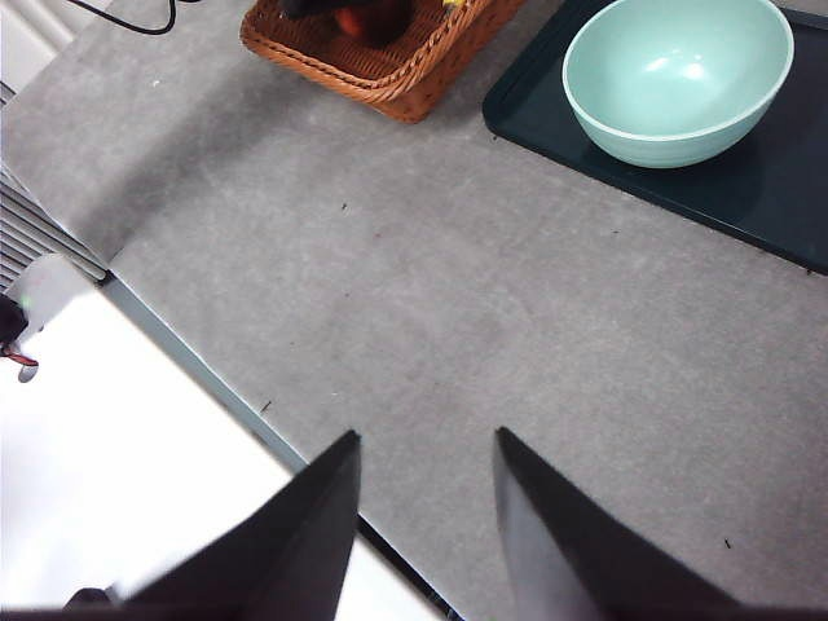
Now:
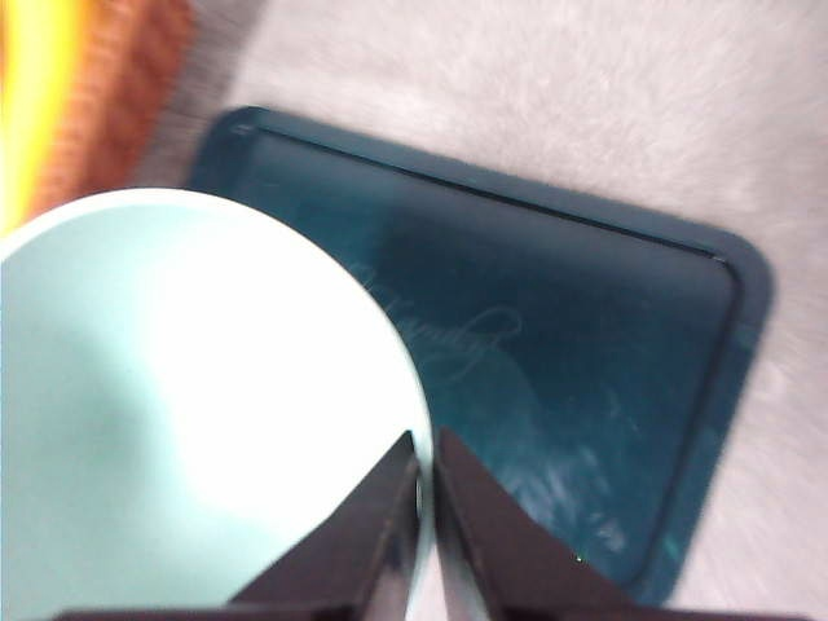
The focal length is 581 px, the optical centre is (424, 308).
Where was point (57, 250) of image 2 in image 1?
out of view
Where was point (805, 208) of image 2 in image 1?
out of view
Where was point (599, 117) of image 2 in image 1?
out of view
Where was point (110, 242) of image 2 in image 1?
out of view
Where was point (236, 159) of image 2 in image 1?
out of view
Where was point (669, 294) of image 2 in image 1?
out of view
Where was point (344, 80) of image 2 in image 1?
out of view
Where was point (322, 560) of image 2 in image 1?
on the gripper
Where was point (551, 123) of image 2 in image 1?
out of view
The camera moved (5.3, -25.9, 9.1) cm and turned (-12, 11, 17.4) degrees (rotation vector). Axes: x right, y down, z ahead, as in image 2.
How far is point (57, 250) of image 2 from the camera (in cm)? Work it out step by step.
Match in image 1: out of view, so can't triangulate
Depth ≈ 12.2 cm
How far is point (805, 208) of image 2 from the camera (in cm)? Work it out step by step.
Match in image 1: out of view, so can't triangulate
Depth ≈ 23.9 cm
